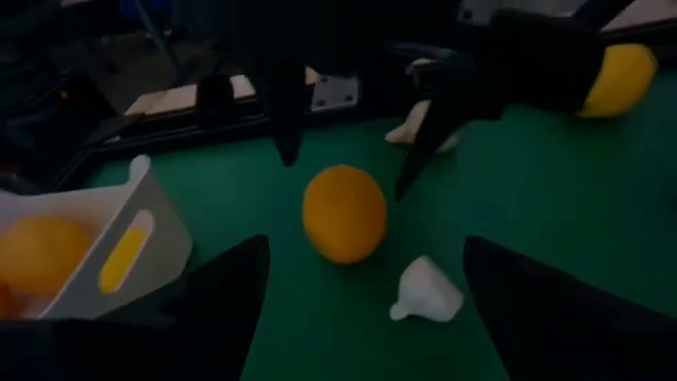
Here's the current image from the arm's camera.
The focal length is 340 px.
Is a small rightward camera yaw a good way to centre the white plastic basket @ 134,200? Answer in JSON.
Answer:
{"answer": "no"}
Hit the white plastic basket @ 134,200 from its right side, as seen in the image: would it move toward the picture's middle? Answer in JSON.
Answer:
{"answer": "no"}
